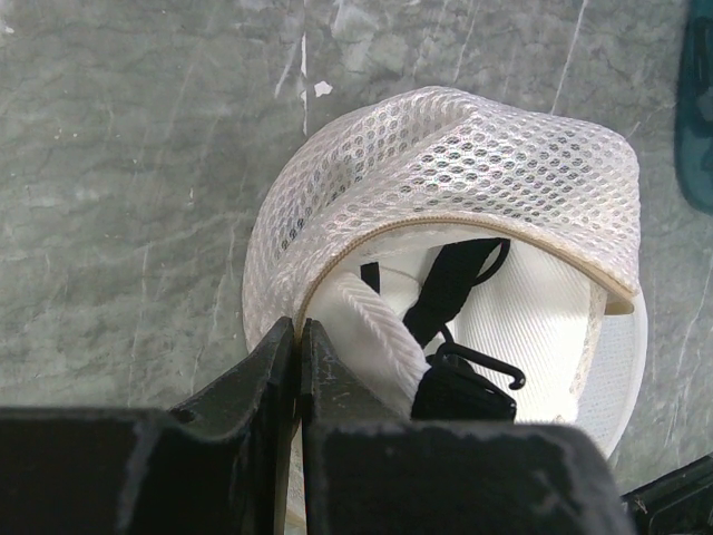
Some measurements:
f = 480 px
How far away does the spot at (433, 99) sit from the point where this was shot? Use a full sentence.
The distance between the lens and the spot at (433, 99) is 17.3 centimeters.
Any idea how far the spot at (78, 134) is from the spot at (174, 71)? Use a full sentence.
From the spot at (78, 134) to the spot at (174, 71) it is 4.2 centimeters.
In terms of distance to the camera, which is greater: the spot at (169, 326) or the spot at (364, 391)? Use a full sentence.
Out of the spot at (169, 326) and the spot at (364, 391), the one further from the camera is the spot at (169, 326).
For this image, is the spot at (174, 71) less than 22 centimeters away from the camera? True or false?
True.
How much farther than the spot at (390, 373) is the spot at (616, 386) from the camera? Use a full sentence.
The range offset of the spot at (616, 386) beyond the spot at (390, 373) is 19.5 centimeters.
